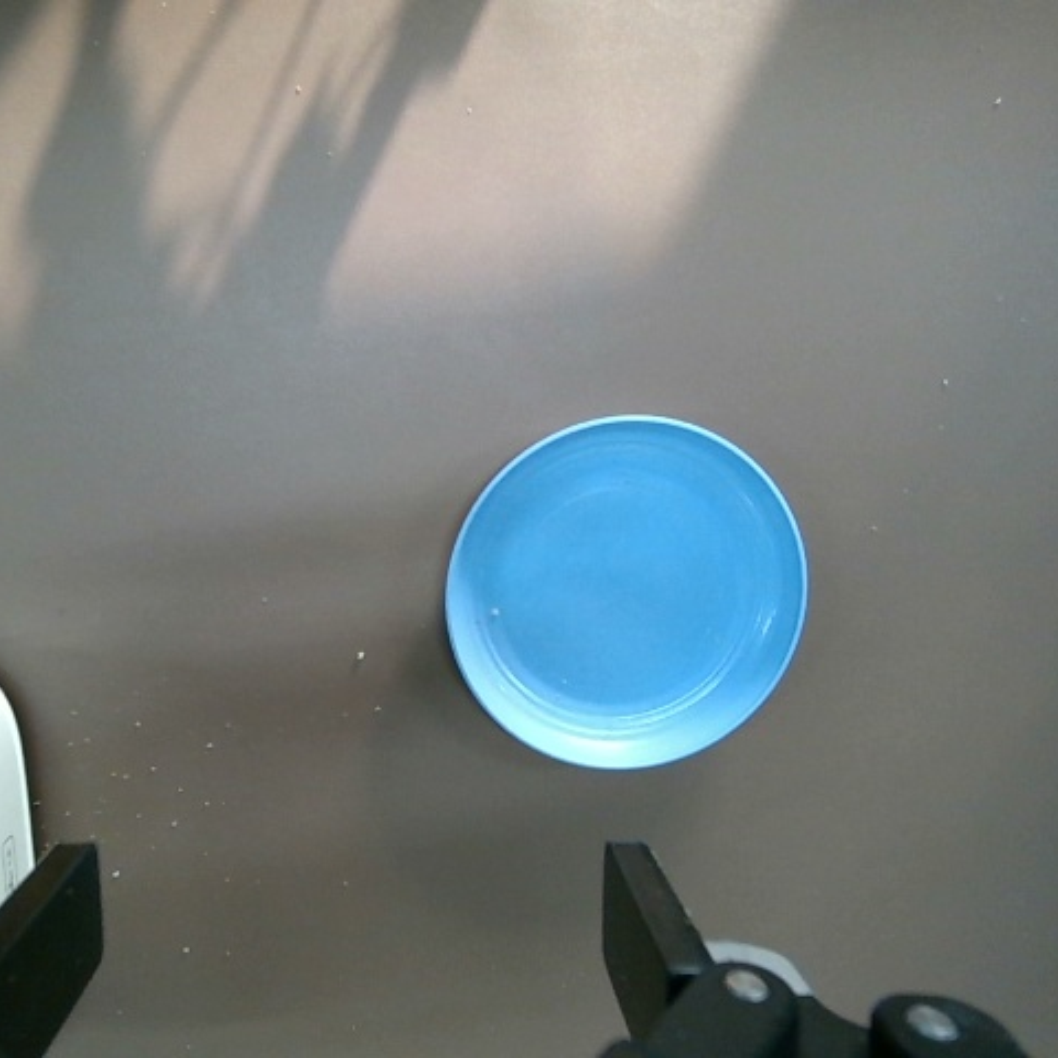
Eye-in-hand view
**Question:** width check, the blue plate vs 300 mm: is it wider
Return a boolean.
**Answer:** false

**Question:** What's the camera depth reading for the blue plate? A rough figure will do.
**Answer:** 484 mm

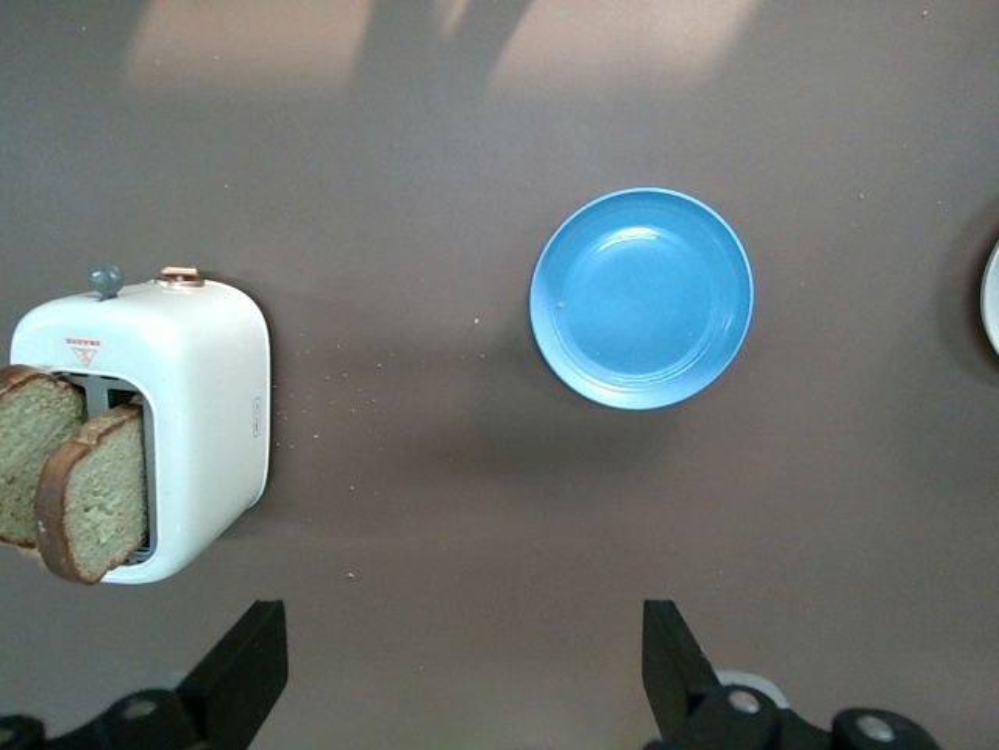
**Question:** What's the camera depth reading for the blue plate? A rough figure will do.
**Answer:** 554 mm

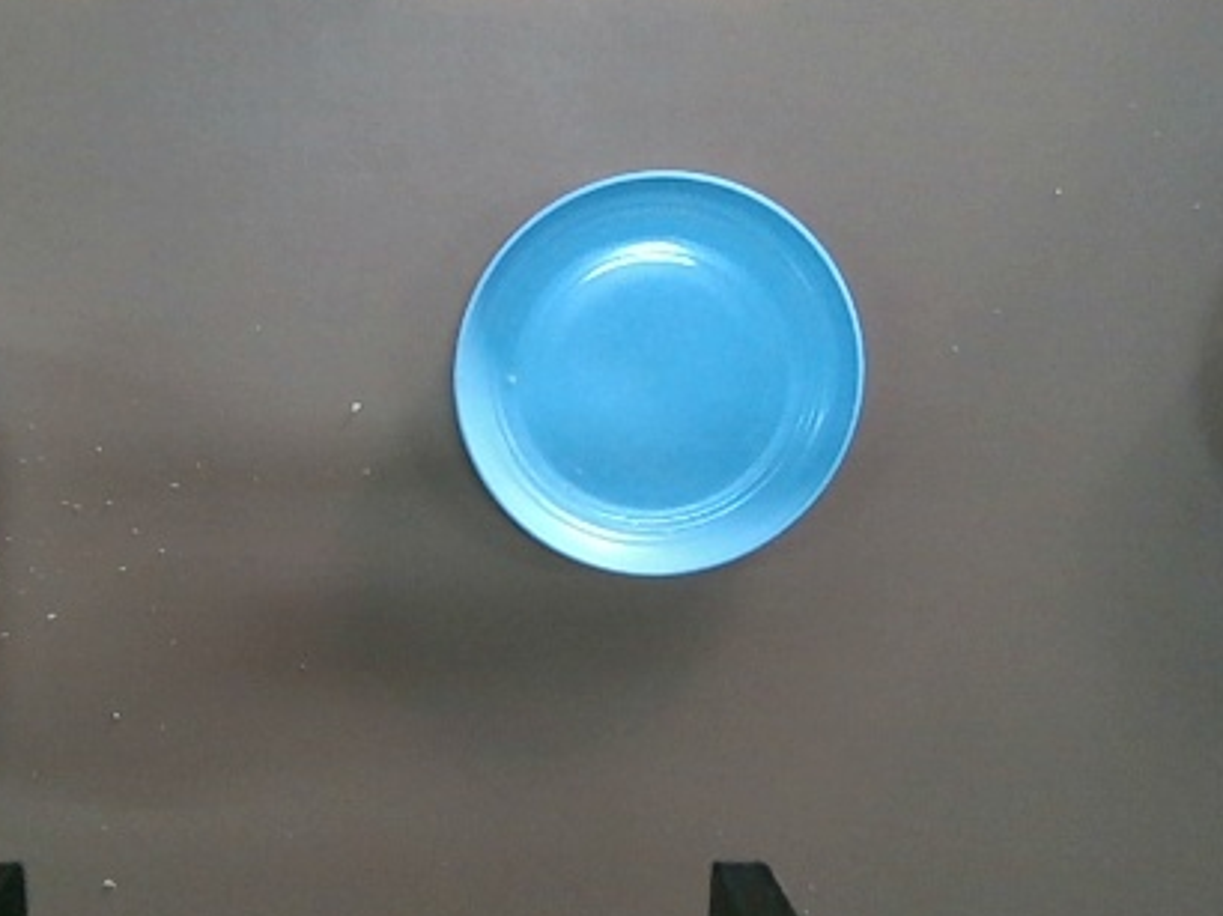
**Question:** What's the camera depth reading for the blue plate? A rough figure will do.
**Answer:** 579 mm

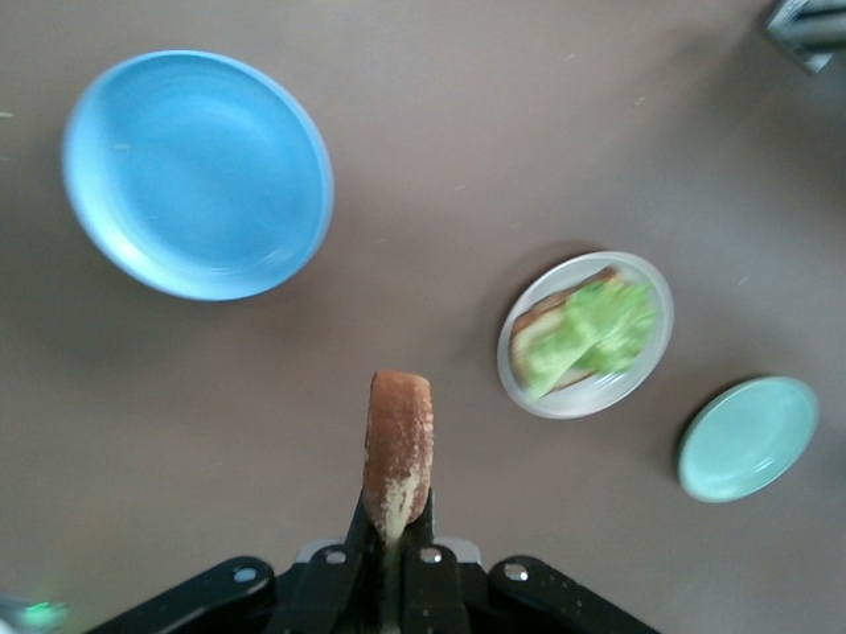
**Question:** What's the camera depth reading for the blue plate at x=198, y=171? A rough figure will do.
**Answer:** 427 mm

